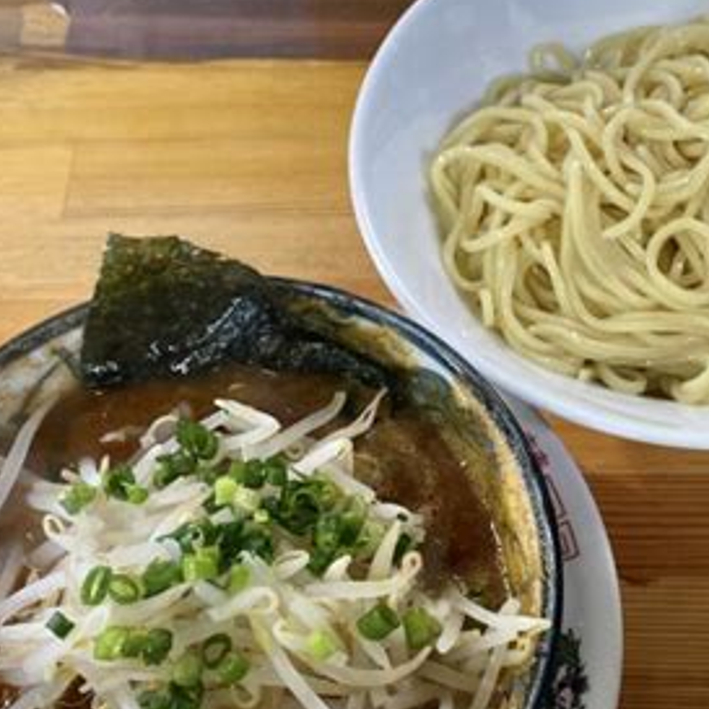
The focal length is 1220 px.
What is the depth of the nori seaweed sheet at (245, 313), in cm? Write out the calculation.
Edge pixels: (79, 365), (391, 366)
True span ≈ 8.4 cm
Span in pixels = √((391 − 79)² + (366 − 365)²) = 312 px
Depth = focal length × true span ÷ span in pixels = 1220 × 8.4 ÷ 312 = 32.8 cm
